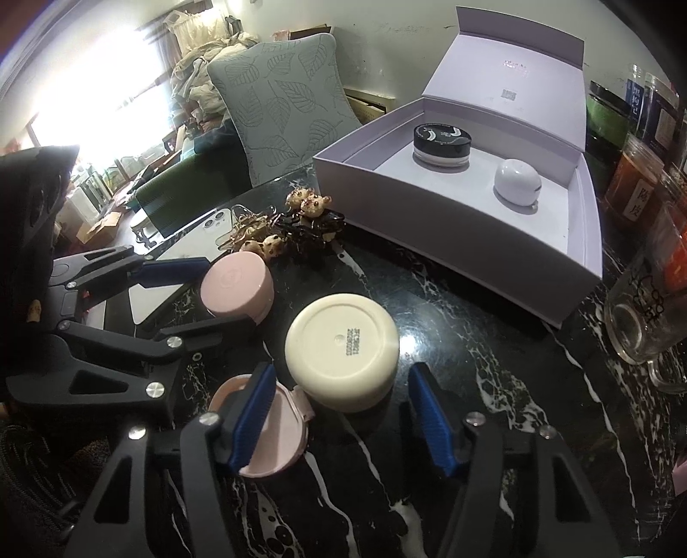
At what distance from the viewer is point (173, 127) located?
6.375ft

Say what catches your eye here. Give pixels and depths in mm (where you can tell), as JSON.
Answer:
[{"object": "glass mug", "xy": [644, 326]}, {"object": "pink compact", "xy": [266, 434]}, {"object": "small white case", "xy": [518, 180], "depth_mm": 185}, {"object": "cream jar", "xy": [343, 350], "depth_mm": 113}, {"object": "open white box", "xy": [451, 240], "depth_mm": 165}, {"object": "black-lidded jar", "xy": [442, 143], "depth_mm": 227}]

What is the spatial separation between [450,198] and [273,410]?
158 millimetres

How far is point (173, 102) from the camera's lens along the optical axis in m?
1.673

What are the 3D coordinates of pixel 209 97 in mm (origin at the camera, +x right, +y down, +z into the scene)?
(-983, -1489, 1357)

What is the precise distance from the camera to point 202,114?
1.545 meters

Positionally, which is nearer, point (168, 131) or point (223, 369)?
point (223, 369)

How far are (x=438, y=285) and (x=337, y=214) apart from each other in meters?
0.090

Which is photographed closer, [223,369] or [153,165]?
[223,369]

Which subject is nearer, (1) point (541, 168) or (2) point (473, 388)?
(2) point (473, 388)

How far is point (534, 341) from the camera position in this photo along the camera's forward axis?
14.4 centimetres

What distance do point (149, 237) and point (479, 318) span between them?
207.3 centimetres

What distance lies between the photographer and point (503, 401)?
0.424 feet

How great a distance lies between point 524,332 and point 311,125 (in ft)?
2.751

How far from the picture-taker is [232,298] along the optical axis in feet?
0.515

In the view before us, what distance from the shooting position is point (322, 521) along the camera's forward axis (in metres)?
0.108

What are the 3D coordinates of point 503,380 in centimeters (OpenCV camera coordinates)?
(10.0, 5.1, 13.6)

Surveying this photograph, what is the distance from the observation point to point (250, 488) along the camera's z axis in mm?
121
